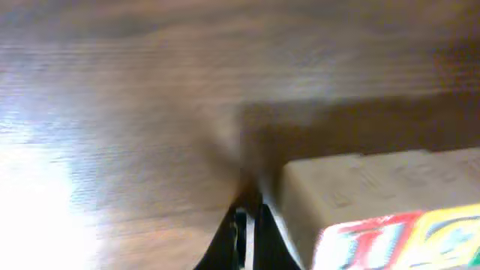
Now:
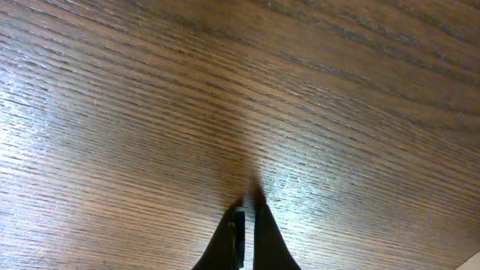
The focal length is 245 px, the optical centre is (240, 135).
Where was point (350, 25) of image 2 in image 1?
out of view
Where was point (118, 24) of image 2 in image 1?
out of view
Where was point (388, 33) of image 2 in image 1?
out of view
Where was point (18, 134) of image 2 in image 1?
out of view
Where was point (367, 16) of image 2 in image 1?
out of view
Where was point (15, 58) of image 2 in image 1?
out of view
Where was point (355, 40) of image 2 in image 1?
out of view
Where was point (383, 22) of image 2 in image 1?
out of view
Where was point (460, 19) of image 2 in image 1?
out of view
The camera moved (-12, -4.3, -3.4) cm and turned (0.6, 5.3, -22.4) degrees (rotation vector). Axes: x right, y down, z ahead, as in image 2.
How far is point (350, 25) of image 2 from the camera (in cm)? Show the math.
Same point in image 1: out of view, so can't triangulate
Depth by eye ≈ 6.6 cm
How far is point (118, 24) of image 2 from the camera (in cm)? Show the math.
Same point in image 1: out of view, so can't triangulate
Depth by eye ≈ 6.0 cm
